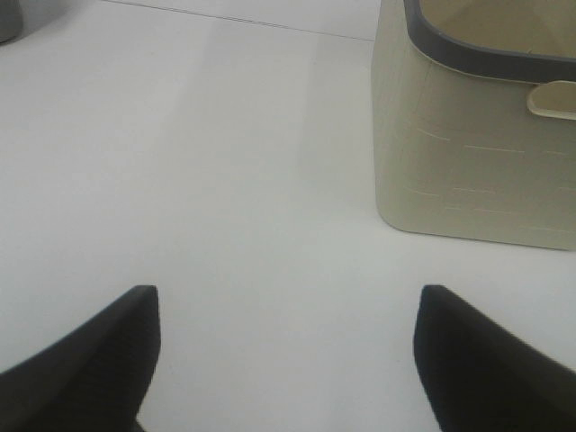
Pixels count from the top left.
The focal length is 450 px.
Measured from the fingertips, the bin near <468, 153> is 0.272 m away.
